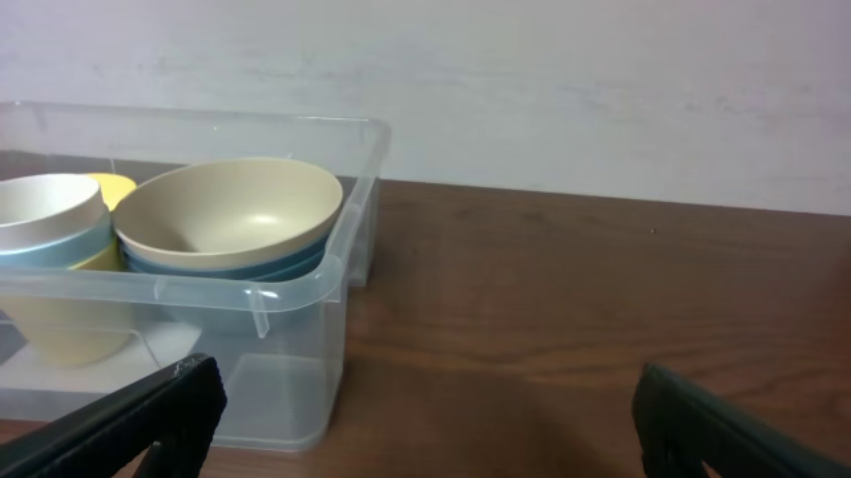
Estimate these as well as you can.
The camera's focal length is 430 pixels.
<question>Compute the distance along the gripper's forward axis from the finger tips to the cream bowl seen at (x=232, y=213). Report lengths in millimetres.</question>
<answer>298 millimetres</answer>
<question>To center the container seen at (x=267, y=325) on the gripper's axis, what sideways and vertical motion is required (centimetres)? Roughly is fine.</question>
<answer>left 7 centimetres, down 4 centimetres</answer>
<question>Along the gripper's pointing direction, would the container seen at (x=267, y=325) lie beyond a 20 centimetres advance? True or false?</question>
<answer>false</answer>
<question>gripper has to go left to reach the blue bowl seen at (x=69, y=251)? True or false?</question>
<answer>true</answer>
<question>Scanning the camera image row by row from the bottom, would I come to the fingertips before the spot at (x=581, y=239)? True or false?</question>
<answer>true</answer>
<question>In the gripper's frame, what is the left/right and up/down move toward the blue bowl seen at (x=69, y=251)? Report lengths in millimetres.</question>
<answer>left 208 millimetres, down 41 millimetres</answer>
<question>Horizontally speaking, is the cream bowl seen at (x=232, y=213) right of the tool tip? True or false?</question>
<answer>false</answer>
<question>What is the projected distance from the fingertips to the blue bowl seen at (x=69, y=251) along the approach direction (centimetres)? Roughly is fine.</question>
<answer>15 centimetres</answer>
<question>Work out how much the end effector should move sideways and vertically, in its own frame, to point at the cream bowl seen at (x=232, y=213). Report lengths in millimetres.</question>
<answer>left 178 millimetres, down 74 millimetres</answer>
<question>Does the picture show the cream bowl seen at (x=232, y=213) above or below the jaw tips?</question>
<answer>above</answer>
